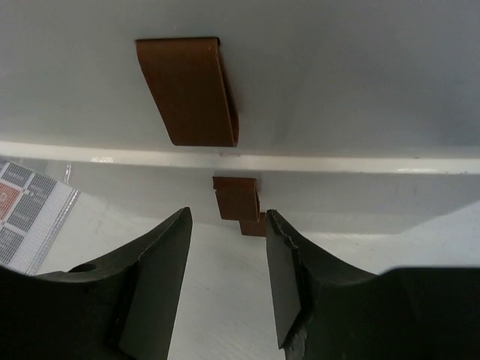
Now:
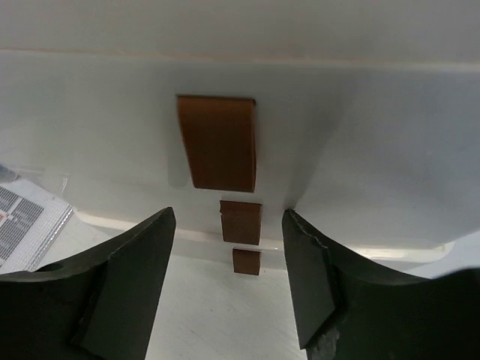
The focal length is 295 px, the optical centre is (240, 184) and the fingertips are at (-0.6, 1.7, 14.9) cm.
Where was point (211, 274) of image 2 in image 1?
[220, 237]
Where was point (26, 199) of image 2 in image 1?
[39, 174]
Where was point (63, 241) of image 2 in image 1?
[78, 211]
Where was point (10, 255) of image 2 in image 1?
[30, 227]
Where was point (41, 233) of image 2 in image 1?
[57, 205]
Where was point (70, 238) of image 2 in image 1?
[84, 207]
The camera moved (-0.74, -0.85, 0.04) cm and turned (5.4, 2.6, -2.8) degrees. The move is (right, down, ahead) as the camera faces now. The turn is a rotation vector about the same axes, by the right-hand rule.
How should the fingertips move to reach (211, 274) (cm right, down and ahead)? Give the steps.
Same point in image 1: (220, 237)
Lens distortion: small
Without the rotation = (220, 237) rotated by (-5.4, -2.6, 2.8) degrees = (203, 265)
Shift in y = 265 - 274 = -9 px, too small to triangulate
Depth ≈ 26.4 cm
Right of the camera = (x - centre x) × depth / focal length = (211 - 240) × 26.4 / 295 = -2.6 cm
Down from the camera = (y - centre y) × depth / focal length = (274 - 184) × 26.4 / 295 = 8.1 cm
Offset = (right, down, depth) - fingertips = (-2.6, 8.1, 26.4) - (-0.6, 1.7, 14.9) = (-2.0, 6.4, 11.5) cm
Is that point where the fingertips would close? no
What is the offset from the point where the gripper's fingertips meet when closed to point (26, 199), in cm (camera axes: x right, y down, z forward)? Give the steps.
Same point in image 1: (39, 174)
Lens distortion: small
Without the rotation = (39, 174) rotated by (-5.4, -2.6, 2.8) degrees = (19, 191)
Shift in y = 191 - 199 = -8 px, too small to triangulate
Depth ≈ 30.6 cm
Right of the camera ≈ -22.5 cm
Down from the camera ≈ 1.6 cm
Offset = (right, down, depth) - fingertips = (-22.5, 1.6, 30.6) - (-0.6, 1.7, 14.9) = (-21.9, -0.1, 15.7) cm
Is that point where the fingertips would close? no
